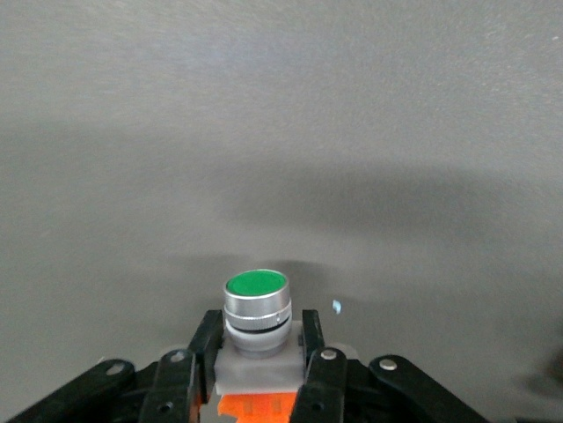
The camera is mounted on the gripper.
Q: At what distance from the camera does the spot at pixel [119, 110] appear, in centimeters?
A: About 16.1 cm.
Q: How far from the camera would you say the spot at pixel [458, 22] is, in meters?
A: Roughly 0.145 m.
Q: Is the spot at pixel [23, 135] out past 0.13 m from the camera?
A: Yes.
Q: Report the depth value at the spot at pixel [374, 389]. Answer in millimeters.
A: It's about 106 mm away.
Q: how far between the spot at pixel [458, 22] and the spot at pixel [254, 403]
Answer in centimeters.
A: Around 17.7 cm.
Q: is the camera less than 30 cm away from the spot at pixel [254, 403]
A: Yes.
